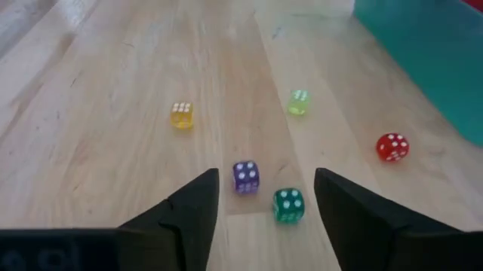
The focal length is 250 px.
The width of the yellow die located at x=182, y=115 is 0.015 m.
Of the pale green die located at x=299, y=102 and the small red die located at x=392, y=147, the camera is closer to the small red die.
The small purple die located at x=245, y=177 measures 0.014 m across.
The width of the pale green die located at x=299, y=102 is 0.015 m.
